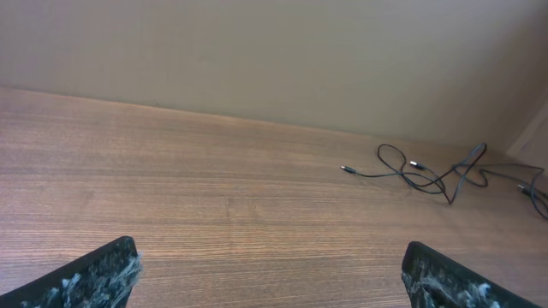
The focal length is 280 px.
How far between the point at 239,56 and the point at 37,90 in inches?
15.09

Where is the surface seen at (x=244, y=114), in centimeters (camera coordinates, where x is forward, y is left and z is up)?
(64.1, 7.0, 9.4)

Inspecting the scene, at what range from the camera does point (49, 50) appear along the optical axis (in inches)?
19.20

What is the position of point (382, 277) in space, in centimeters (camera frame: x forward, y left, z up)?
(32.9, -12.8, -14.7)

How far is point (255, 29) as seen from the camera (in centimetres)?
55.0

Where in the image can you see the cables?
[417,165]

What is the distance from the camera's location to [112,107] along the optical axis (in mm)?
528

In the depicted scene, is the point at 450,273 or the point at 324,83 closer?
the point at 450,273

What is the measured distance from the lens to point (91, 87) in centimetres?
53.7

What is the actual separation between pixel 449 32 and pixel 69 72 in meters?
0.812

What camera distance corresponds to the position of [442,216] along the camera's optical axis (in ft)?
1.572

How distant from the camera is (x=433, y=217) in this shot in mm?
467

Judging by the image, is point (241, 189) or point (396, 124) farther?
point (396, 124)

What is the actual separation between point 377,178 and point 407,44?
333mm

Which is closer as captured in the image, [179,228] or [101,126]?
[179,228]

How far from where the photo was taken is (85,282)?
6.9 centimetres

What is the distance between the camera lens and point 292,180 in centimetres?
46.0

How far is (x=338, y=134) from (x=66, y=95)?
0.582 m
